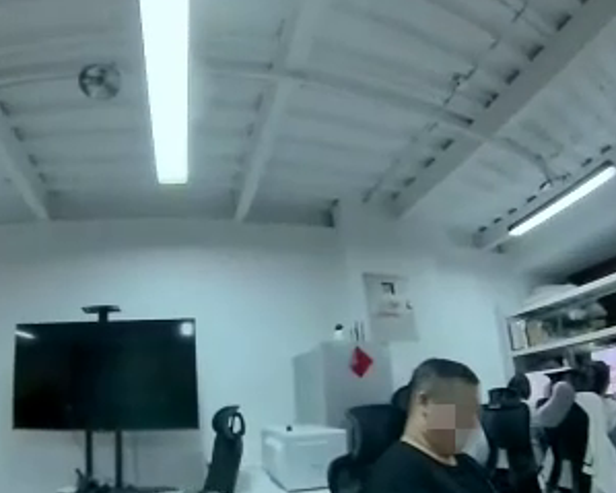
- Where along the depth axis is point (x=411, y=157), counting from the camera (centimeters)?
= 362.5
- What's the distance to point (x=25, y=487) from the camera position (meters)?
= 1.394
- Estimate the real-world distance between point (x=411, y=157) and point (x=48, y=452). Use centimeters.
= 469.5
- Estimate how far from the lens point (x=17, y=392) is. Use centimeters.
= 152.2
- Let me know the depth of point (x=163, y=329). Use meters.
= 2.182
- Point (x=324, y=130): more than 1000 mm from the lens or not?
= Yes
